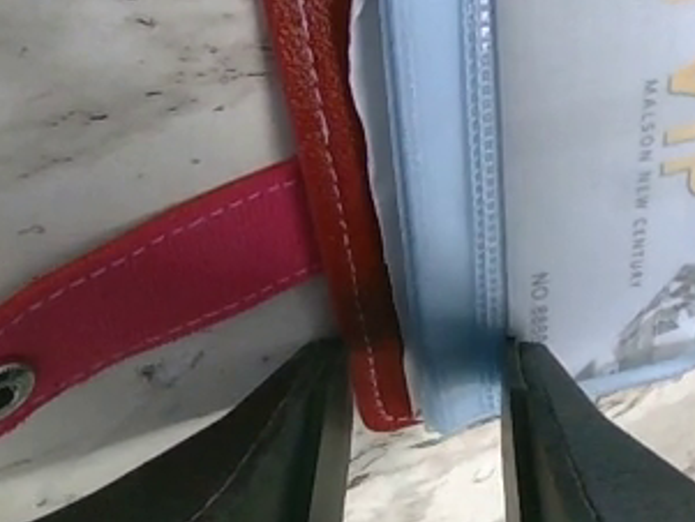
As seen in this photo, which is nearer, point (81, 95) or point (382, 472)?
point (81, 95)

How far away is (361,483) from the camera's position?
18.3 cm

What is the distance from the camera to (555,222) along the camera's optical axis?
0.427 ft

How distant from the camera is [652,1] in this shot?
0.361 ft

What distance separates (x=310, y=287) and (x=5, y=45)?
58 millimetres

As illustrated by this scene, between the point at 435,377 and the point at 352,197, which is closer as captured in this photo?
the point at 352,197

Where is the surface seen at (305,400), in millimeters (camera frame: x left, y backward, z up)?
(5, -123, -19)

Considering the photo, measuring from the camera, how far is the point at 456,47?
11.0 centimetres

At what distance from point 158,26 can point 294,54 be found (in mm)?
16

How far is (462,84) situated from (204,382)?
0.207 feet

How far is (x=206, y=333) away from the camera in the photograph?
0.138 metres

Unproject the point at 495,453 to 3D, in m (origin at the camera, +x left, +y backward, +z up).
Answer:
(-0.033, -0.201, -0.043)

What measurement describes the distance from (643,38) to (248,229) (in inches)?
2.30

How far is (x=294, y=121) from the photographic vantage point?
117 millimetres

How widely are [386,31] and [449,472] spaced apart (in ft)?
0.382

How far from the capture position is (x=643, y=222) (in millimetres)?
134

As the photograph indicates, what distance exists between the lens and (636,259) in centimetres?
13.8

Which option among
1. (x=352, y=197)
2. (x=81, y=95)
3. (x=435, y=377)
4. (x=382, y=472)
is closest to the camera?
(x=81, y=95)

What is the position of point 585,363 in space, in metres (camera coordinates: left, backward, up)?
(-0.041, -0.151, -0.018)

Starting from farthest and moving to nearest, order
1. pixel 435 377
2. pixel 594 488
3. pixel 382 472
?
pixel 382 472
pixel 435 377
pixel 594 488

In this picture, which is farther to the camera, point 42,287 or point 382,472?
point 382,472

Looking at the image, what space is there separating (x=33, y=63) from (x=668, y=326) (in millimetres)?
106

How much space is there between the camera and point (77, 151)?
0.360ft
